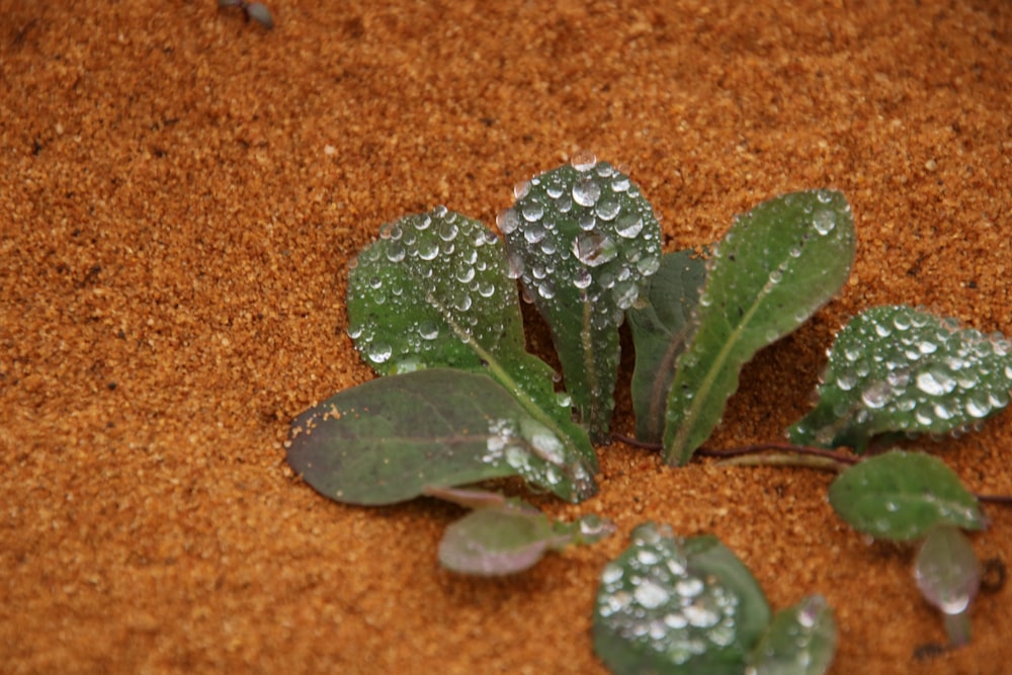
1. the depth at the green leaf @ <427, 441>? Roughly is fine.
19 cm.
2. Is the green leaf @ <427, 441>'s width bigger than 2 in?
No.
